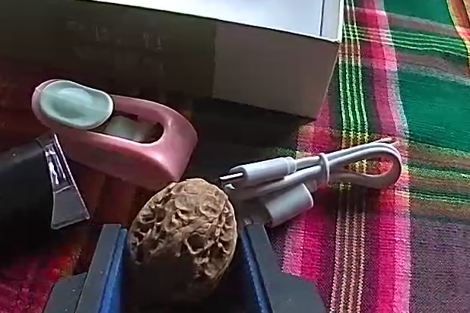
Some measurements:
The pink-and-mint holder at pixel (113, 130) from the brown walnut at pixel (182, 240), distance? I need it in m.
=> Around 0.043 m.
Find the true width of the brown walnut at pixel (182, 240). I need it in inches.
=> About 1.0 in, judging by the image.
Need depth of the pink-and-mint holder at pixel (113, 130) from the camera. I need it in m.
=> Roughly 0.131 m from the viewpoint.
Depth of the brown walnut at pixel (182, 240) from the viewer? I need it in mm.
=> Approximately 102 mm.
